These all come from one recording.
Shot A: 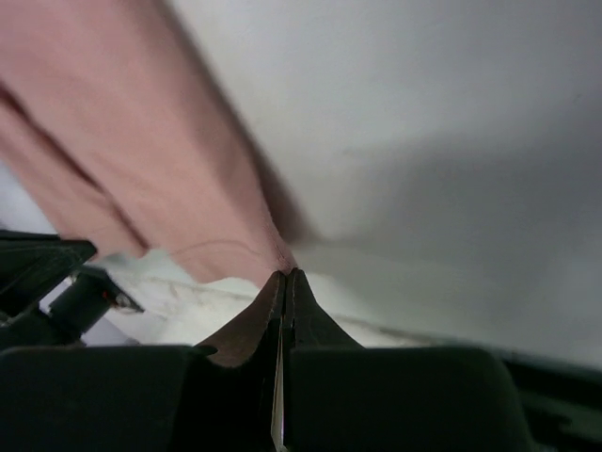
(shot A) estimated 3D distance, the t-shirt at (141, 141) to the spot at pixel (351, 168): 0.101 meters
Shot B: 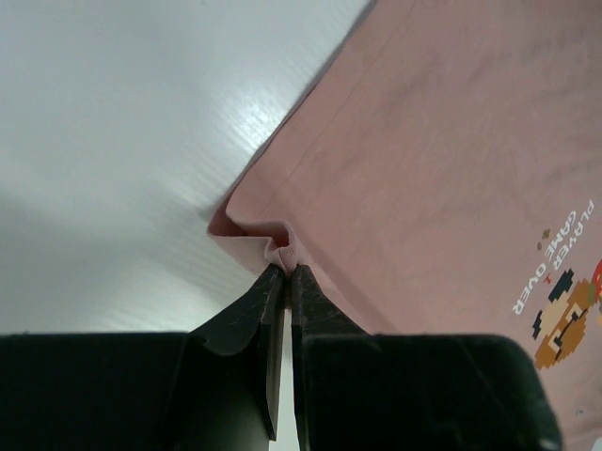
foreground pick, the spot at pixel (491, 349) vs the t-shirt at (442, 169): the spot at pixel (491, 349)
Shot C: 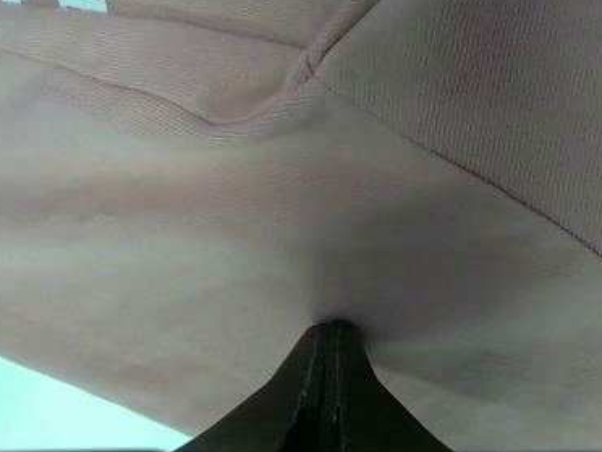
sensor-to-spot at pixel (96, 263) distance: 0.172 meters
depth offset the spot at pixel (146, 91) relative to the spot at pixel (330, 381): 0.029 meters
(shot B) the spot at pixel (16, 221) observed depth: 0.156 meters
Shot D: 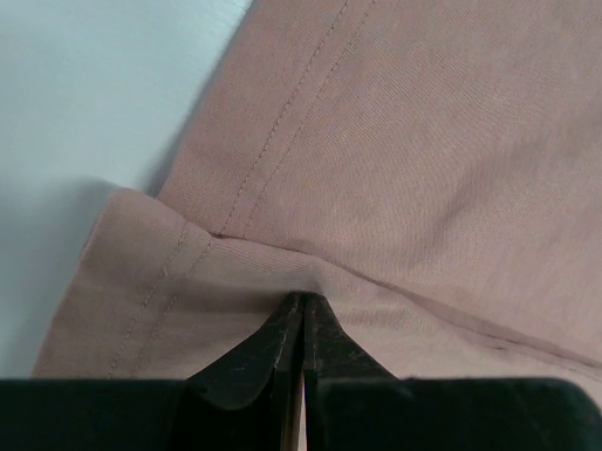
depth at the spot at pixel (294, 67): 0.127 meters
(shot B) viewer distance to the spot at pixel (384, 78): 0.222 meters
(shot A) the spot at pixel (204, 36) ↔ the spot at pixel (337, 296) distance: 0.123 meters
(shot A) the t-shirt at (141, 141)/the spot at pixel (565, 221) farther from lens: the t-shirt at (141, 141)
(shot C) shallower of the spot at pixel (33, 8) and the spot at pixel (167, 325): the spot at pixel (33, 8)
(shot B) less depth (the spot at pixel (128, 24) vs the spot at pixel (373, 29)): the spot at pixel (128, 24)
